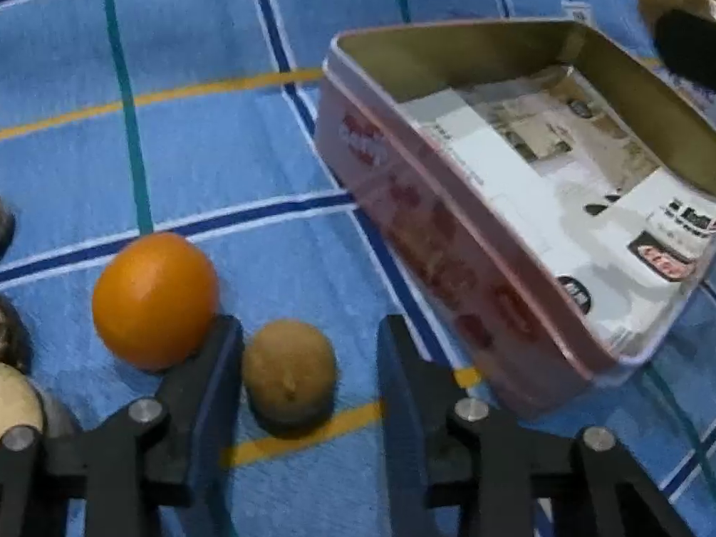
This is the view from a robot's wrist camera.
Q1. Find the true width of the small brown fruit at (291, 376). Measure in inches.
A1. 0.9

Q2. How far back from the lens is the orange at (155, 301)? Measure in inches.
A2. 4.0

